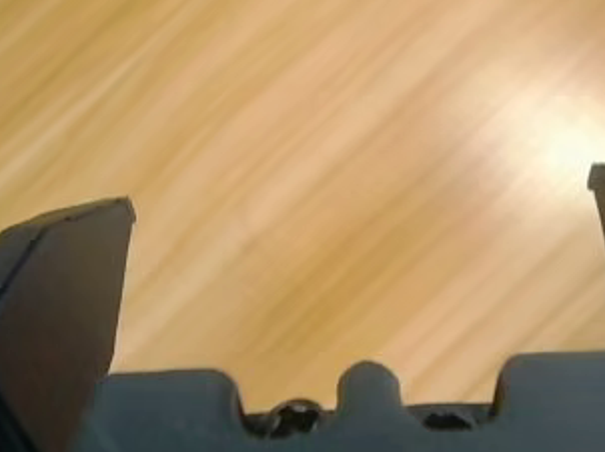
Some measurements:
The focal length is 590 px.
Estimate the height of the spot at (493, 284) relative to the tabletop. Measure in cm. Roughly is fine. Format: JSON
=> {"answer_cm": 0}
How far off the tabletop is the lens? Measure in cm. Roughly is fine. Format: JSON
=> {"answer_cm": 26}
